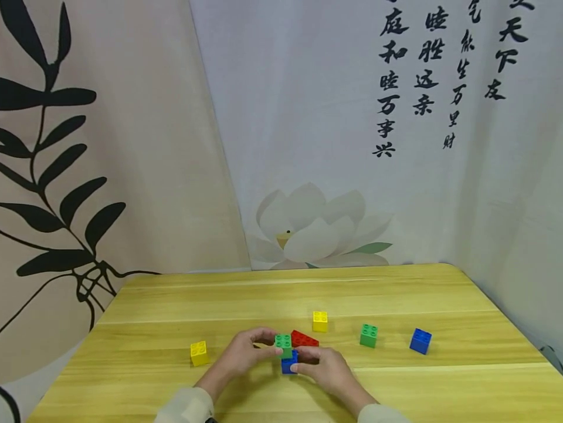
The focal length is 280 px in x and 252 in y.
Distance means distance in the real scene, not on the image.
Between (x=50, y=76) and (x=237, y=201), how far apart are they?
1.528ft

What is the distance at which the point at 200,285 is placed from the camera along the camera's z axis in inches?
31.38

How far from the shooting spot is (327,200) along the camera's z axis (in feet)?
2.394

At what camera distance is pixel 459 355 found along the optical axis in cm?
58.7

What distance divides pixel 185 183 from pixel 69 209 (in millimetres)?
268

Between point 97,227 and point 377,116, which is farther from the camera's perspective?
point 97,227

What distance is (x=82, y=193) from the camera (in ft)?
2.112

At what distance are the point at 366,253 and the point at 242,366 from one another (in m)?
0.507

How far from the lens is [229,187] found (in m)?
0.687

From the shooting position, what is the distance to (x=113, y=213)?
711 millimetres

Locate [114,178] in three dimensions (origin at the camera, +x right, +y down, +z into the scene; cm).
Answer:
(-40.6, -8.8, 66.7)

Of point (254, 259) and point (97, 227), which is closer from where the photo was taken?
point (97, 227)

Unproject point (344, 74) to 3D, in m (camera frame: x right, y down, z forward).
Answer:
(0.126, -0.306, 0.574)

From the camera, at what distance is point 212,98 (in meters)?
0.564

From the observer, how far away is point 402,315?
684 mm

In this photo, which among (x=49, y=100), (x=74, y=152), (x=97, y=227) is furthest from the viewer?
(x=97, y=227)

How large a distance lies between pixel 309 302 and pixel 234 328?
0.198m

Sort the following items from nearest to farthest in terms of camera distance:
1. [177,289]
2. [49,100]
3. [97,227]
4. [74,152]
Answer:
[49,100], [74,152], [97,227], [177,289]

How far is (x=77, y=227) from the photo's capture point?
0.649 metres

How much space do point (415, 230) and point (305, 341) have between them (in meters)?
0.448

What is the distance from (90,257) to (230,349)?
0.442 metres

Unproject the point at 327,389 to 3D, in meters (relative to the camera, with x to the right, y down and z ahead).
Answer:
(0.077, 0.335, 0.481)

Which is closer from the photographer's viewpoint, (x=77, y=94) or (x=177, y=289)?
(x=77, y=94)
